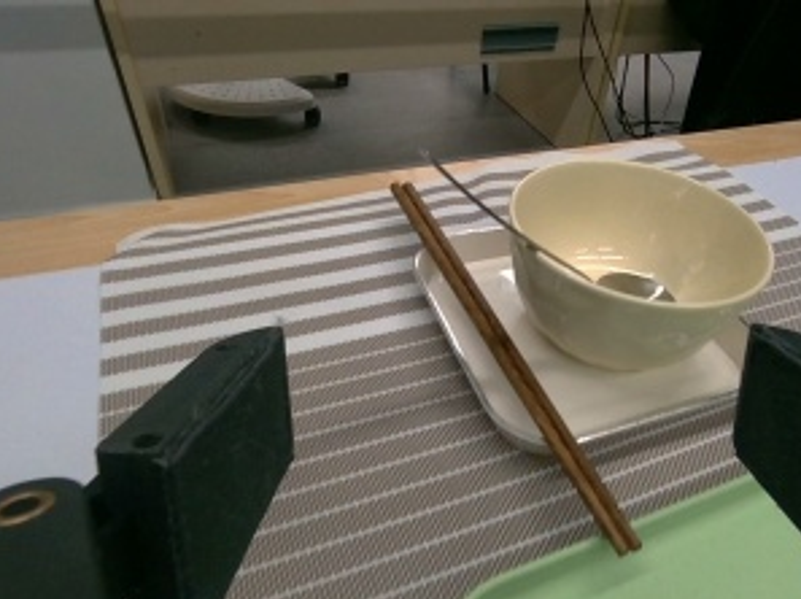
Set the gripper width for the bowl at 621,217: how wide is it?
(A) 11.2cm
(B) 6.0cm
A
